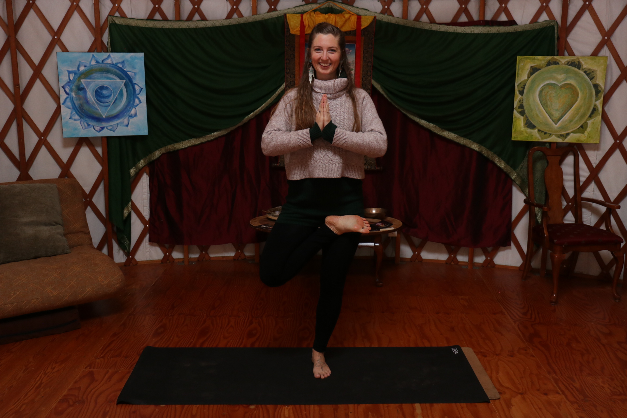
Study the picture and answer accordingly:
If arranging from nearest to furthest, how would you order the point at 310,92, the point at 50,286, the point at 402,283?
the point at 310,92, the point at 50,286, the point at 402,283

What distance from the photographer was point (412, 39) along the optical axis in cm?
328

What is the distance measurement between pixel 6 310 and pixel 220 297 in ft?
3.50

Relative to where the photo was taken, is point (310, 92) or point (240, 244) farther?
point (240, 244)

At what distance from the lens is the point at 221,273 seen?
3316mm

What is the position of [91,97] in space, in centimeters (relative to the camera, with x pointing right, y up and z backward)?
(-145, 73, -321)

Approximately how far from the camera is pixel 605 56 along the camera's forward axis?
3.07m

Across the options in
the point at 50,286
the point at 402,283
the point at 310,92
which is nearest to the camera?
the point at 310,92

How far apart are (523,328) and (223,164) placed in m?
2.17

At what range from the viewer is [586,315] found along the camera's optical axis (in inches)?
103

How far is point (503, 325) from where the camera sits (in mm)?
2492

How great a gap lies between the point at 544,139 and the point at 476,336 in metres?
1.56

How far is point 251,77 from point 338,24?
0.68 metres

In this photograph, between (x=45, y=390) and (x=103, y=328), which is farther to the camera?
(x=103, y=328)

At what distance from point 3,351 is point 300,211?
4.97 ft

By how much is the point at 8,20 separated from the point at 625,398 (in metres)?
3.83

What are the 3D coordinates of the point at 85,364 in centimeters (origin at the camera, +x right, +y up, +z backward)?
(-96, -66, -207)

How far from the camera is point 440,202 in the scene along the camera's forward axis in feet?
11.4

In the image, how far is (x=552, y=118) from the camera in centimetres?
321

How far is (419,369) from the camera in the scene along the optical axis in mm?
2025

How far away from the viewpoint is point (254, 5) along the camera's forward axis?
3293mm

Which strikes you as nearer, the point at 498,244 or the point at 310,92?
the point at 310,92

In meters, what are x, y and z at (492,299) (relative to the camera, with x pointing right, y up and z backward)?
(1.05, -0.53, -2.87)
